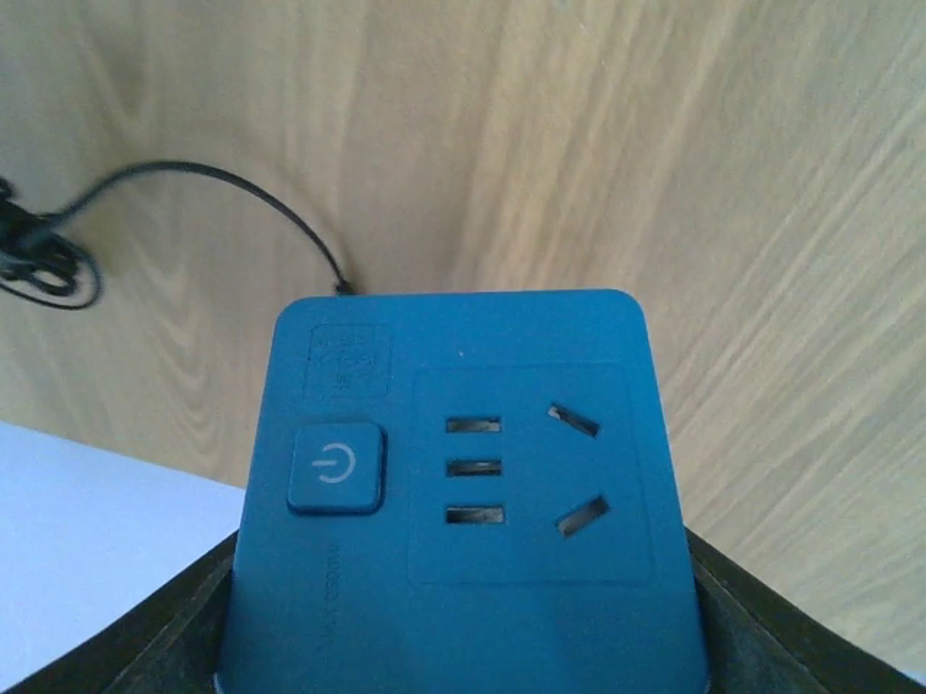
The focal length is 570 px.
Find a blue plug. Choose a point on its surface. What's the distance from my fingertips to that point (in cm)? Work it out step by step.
Where the fingertips would meet: pixel (465, 556), depth: about 9.5 cm
Blue plug: pixel (460, 524), depth: about 7.3 cm
Forward = object depth - fingertip depth = 7.3 - 9.5 = -2.2 cm
Right of the fingertips: about -0.1 cm
Down from the fingertips: about -1.2 cm
Straight-line distance = sqrt(forward^2 + right^2 + down^2) = sqrt((-2.2)^2 + (-0.1)^2 + (-1.2)^2) = 2.5 cm
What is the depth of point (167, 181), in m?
0.15
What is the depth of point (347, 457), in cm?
7.7
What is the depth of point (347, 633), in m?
0.07
